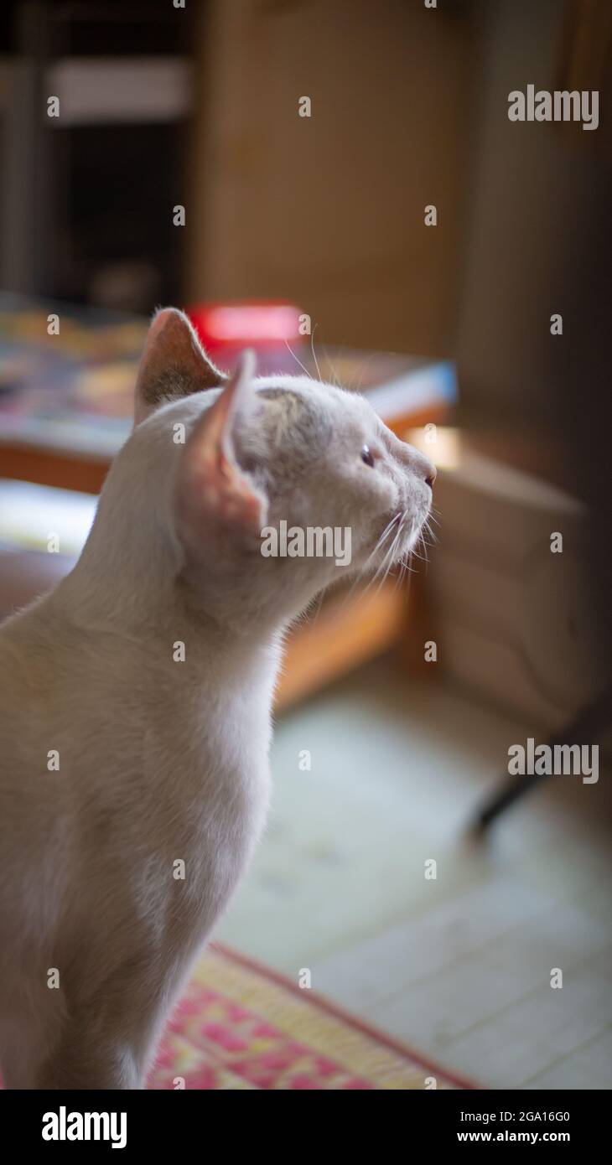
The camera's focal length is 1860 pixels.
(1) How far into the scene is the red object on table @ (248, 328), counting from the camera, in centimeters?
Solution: 263.7 centimeters
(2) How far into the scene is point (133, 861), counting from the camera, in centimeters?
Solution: 141.4 centimeters
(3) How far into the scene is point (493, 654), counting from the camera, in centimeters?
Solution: 279.4 centimeters
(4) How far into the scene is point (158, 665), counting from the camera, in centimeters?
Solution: 144.1 centimeters
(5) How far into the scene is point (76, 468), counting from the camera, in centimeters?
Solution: 229.1 centimeters
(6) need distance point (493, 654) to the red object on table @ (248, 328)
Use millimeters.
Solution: 611 millimeters
